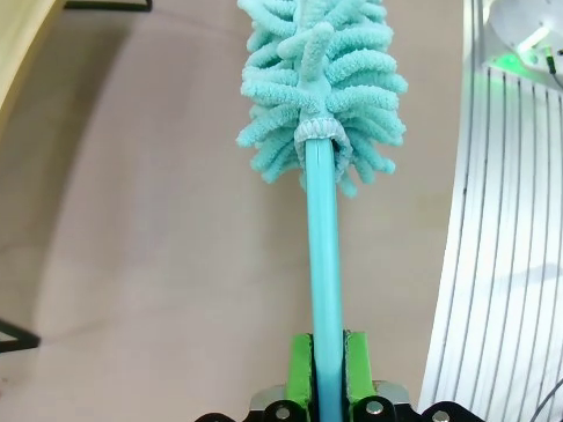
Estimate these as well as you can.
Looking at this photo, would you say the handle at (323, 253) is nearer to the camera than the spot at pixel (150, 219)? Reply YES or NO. YES.
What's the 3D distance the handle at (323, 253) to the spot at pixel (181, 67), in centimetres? 38.3
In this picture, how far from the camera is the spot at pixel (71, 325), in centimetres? 38.3
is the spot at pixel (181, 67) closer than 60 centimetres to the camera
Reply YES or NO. YES.
